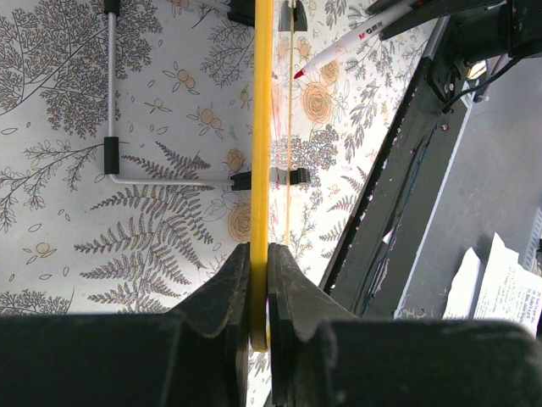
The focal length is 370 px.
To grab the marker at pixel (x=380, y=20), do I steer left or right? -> right
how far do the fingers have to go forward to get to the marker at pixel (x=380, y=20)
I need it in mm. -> 149 mm
